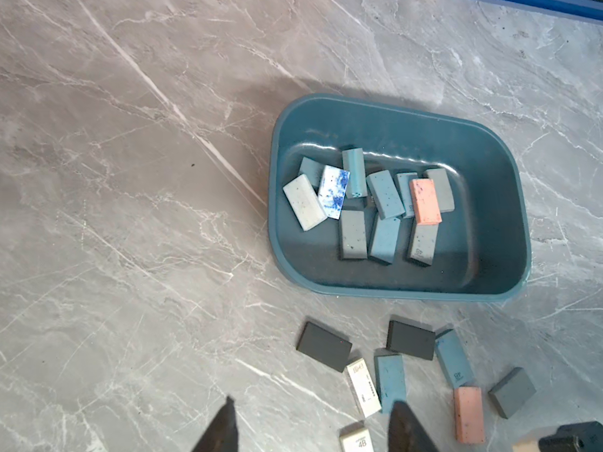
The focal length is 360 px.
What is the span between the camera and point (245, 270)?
329 millimetres

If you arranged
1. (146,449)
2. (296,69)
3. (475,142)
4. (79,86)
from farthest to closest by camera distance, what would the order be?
(296,69), (475,142), (79,86), (146,449)

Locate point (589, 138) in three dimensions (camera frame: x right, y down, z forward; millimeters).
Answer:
(398, -113, 480)

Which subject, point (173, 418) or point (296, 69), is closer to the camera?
point (173, 418)

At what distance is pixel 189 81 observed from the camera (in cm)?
36.3

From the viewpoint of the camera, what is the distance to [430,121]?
1.122ft

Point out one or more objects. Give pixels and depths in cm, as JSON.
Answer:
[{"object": "storage box", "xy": [477, 218], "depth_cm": 38.7}, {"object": "loose erasers", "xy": [390, 380], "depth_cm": 32.4}]

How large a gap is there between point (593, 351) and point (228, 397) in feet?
1.293

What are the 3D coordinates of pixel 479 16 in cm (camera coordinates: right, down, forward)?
(25.0, -27.5, 49.1)

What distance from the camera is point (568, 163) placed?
1.504 ft

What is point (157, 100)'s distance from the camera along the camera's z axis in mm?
351

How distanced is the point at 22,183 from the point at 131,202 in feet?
0.271

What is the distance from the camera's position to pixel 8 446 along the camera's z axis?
0.861 feet

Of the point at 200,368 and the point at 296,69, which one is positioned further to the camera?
the point at 296,69

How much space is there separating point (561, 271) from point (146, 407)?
0.446 m

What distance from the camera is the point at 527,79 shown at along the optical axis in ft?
1.578

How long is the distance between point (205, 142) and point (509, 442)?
0.397m

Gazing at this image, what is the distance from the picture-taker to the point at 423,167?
39.7cm
